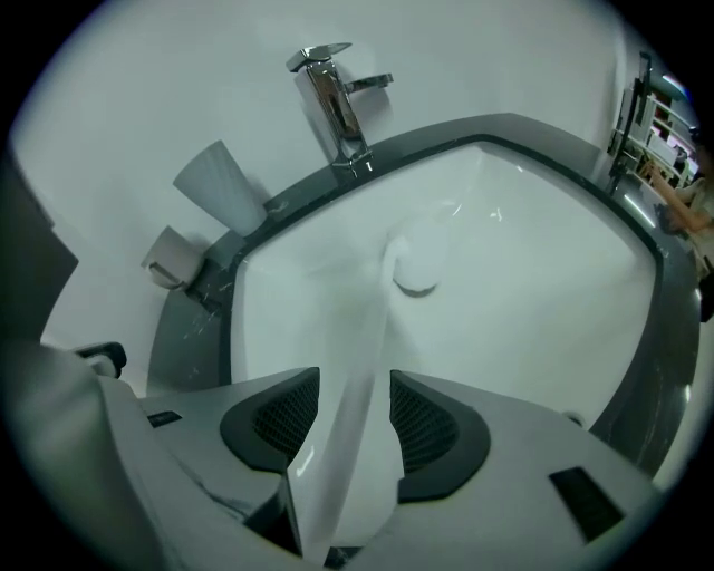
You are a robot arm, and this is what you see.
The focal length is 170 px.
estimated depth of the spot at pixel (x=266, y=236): 25.0 centimeters.
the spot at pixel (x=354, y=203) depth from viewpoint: 25.5 centimeters.
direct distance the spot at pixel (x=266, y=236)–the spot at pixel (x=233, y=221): 6.4 centimeters.
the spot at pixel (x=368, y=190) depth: 24.6 centimeters.
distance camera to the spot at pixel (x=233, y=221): 23.3 centimeters.
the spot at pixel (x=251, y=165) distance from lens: 23.8 centimeters.
